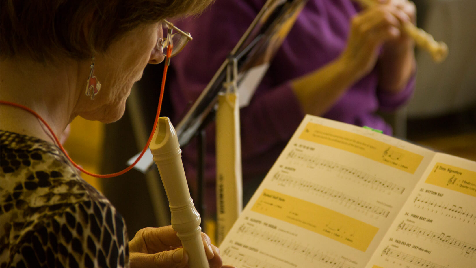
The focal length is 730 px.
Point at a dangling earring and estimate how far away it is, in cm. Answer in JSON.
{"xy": [92, 82], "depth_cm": 77.0}
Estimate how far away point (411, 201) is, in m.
0.87
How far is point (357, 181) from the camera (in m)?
0.91
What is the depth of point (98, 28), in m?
0.72
